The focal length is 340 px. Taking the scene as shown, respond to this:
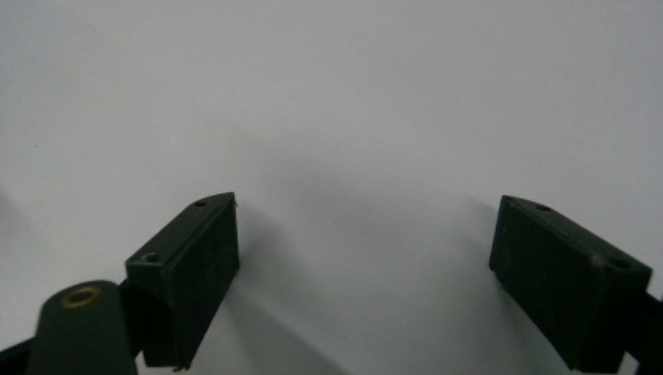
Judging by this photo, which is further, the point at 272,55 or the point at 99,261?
the point at 272,55

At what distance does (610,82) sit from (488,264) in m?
0.101

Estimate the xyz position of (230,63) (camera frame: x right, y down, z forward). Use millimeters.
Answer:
(-43, -53, 144)

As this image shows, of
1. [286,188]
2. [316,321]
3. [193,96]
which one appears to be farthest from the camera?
[193,96]

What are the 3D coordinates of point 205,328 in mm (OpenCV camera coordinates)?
(-26, 29, 70)

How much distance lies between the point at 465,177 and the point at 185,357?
98 mm

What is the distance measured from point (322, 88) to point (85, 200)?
0.094m

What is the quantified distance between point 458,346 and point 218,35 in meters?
0.154

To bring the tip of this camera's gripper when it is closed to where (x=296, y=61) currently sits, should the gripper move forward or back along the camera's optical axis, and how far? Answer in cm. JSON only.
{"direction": "forward", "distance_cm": 3.2}

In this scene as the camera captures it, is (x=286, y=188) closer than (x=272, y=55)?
Yes

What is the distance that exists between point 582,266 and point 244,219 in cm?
8.8

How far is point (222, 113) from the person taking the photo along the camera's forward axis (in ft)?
0.429

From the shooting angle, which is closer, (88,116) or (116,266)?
(116,266)

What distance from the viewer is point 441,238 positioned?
106 millimetres

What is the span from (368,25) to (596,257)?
13.3cm

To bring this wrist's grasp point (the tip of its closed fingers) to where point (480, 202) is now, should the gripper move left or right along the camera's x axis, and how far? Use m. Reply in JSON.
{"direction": "right", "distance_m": 0.041}

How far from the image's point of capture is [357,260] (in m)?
0.103

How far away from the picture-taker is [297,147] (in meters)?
0.123

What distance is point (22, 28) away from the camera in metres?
0.155

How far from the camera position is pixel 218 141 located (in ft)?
0.408

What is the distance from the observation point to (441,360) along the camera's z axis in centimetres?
9.0

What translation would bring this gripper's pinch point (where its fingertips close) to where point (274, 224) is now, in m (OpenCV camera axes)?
(-0.027, 0.005, -0.004)

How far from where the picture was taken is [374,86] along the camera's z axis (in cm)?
13.7

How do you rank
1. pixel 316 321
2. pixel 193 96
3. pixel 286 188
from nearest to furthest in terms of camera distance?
pixel 316 321
pixel 286 188
pixel 193 96

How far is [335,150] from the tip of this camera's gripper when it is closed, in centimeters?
2.3

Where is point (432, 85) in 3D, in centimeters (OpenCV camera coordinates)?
(4.1, -4.2, 13.8)

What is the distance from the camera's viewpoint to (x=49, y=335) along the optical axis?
4.7cm
